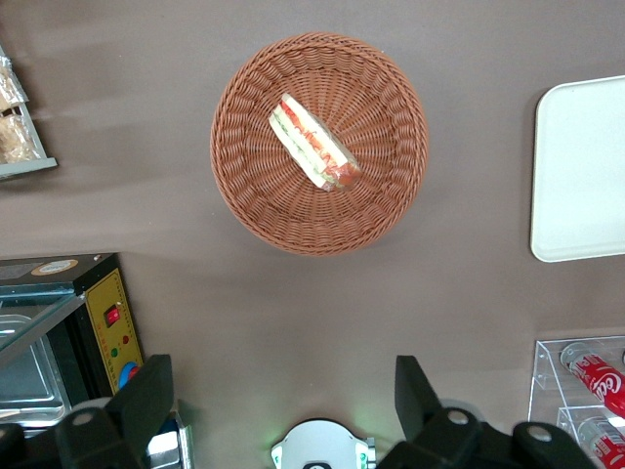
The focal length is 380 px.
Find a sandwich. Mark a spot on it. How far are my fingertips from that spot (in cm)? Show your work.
Where the fingertips would meet: at (287, 361), depth ≈ 16.3 cm
Sandwich: at (313, 145), depth ≈ 46.0 cm
Forward = object depth - fingertip depth = 46.0 - 16.3 = 29.7 cm
Right of the fingertips ≈ 1.1 cm
Down from the fingertips ≈ -16.7 cm
Distance = √(forward² + right² + down²) = √(29.7² + 1.1² + (-16.7)²) = 34.1 cm
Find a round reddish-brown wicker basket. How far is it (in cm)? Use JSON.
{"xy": [255, 191], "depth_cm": 56.8}
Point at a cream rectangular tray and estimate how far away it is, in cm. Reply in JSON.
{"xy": [582, 176], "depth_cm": 56.2}
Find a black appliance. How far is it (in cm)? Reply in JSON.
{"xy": [99, 332], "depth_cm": 55.1}
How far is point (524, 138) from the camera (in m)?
0.548
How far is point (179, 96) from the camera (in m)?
0.543
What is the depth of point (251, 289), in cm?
63.8
